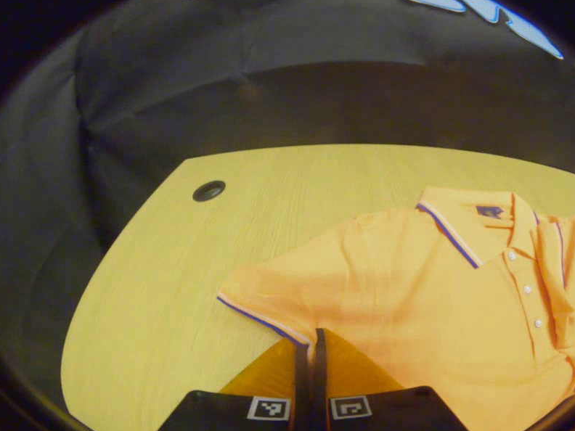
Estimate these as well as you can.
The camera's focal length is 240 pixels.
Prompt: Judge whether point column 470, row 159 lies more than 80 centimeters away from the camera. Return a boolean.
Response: false

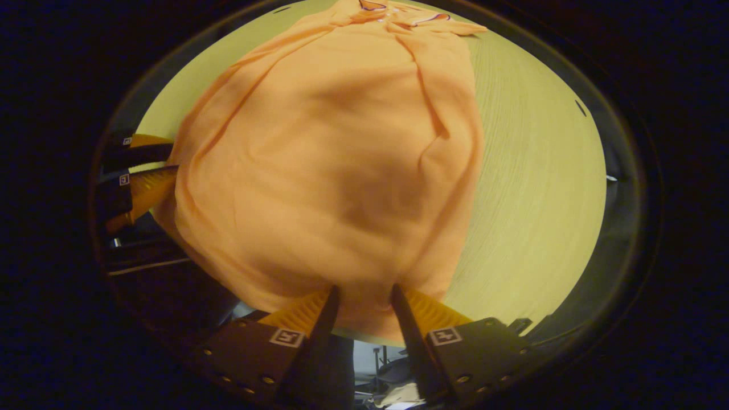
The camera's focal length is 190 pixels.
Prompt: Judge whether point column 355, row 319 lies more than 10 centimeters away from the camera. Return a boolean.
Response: true

